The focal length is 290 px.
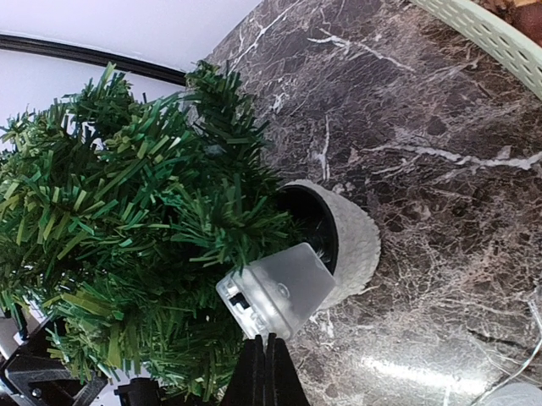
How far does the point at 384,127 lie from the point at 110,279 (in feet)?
0.77

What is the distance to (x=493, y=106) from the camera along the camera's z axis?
153mm

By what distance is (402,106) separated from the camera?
0.717ft

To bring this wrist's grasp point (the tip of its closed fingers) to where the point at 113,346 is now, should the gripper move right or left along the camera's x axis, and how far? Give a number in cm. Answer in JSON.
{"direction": "left", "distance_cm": 5.0}

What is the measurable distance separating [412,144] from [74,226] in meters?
0.23

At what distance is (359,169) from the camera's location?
0.25 m

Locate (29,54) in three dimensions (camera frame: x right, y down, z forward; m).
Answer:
(-0.607, -0.387, 0.511)

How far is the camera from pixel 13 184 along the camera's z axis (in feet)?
0.23

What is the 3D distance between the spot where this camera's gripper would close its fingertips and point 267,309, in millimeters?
16

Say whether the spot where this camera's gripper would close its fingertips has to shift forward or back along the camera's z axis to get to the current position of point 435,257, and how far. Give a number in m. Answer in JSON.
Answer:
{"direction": "forward", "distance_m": 0.091}

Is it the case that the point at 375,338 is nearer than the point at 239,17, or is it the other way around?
the point at 375,338

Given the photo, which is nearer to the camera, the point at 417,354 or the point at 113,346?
the point at 113,346

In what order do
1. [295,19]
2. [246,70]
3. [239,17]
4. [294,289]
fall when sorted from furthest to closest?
[239,17] → [246,70] → [295,19] → [294,289]

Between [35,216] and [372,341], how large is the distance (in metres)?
0.25

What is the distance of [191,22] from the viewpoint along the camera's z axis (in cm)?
53.9

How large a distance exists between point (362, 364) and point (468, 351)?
9.9cm

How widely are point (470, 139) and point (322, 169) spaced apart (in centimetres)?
15.2

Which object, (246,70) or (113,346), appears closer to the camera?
(113,346)

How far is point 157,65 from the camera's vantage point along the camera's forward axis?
27.58 inches

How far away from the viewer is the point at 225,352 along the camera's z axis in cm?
12.4

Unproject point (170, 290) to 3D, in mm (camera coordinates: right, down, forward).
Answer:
(-34, 32, 101)

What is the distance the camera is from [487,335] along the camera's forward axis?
0.14 m

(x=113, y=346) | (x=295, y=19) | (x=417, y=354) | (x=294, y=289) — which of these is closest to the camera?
(x=113, y=346)

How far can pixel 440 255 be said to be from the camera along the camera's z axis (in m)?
0.18

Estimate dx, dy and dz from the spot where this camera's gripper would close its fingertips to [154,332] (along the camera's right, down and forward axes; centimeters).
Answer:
(-4.1, -0.3, 0.3)

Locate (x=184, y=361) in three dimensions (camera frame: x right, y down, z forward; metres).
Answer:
(-0.035, 0.070, 0.112)

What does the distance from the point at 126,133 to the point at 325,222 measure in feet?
0.47
